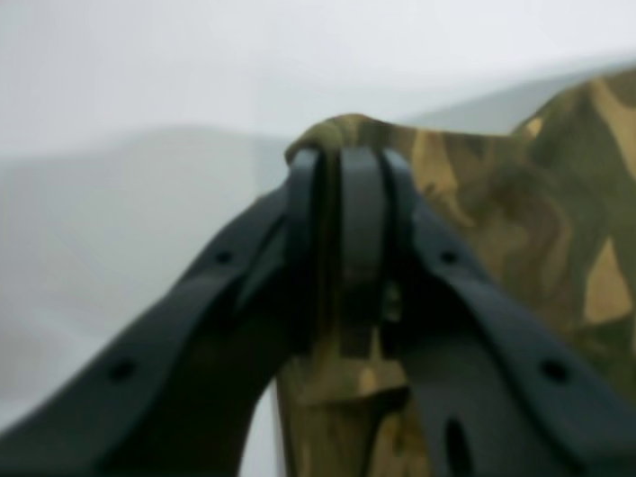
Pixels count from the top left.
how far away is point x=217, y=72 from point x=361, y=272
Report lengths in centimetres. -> about 10.2 centimetres
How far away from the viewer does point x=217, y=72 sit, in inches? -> about 6.3 inches
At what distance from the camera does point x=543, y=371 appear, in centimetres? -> about 6.4 centimetres
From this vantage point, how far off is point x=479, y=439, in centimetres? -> about 7.0 centimetres
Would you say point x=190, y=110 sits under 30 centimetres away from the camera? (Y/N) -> Y
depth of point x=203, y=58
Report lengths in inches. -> about 6.3 inches
